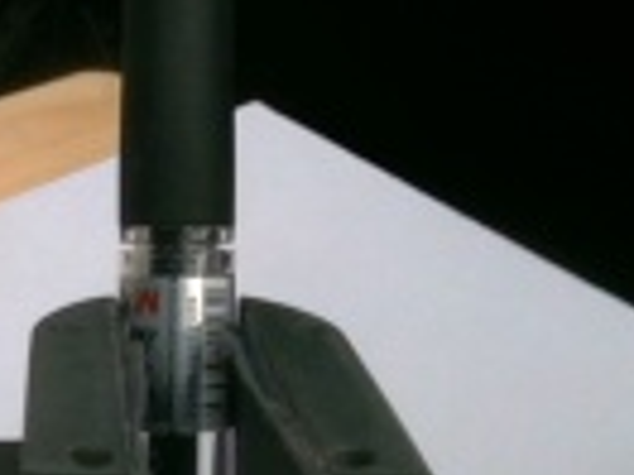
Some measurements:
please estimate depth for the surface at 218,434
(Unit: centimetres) It's 9.1 centimetres away.
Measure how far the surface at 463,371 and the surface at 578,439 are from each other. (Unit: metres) Just about 0.045 metres.
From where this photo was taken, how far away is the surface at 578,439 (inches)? Estimated at 15.3 inches.
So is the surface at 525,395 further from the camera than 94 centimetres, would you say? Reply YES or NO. NO
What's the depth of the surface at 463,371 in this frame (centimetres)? I'd estimate 40.6 centimetres.
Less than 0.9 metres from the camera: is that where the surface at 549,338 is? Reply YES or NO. YES
